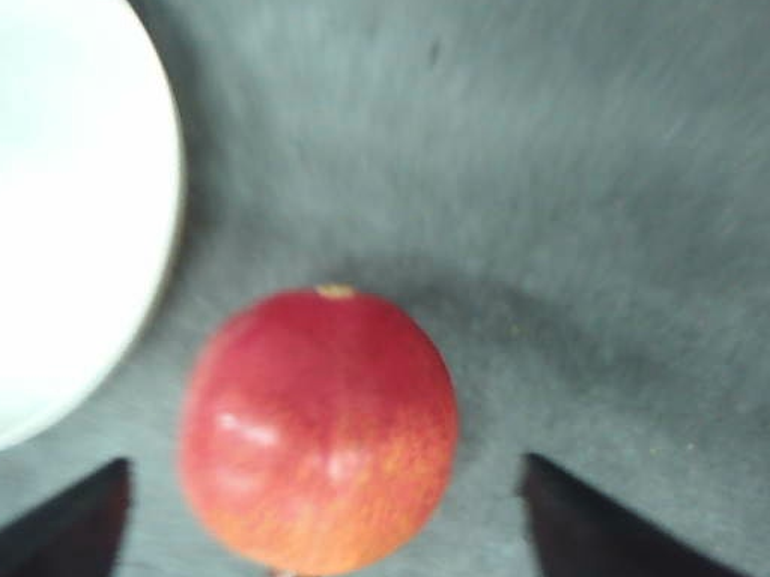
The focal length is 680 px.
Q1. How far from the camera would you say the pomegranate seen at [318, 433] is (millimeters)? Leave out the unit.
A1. 156

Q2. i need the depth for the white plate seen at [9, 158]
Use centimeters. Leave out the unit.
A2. 27.6

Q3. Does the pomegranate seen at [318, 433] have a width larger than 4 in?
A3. Nope.

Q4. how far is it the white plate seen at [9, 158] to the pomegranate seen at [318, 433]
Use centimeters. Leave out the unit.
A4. 19.6

